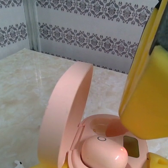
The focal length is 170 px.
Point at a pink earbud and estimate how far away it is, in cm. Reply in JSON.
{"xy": [101, 155], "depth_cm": 7.0}
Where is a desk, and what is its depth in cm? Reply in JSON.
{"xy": [7, 93], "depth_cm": 48.8}
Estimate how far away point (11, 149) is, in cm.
34.5
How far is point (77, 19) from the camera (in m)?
0.695
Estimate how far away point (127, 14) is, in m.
0.626
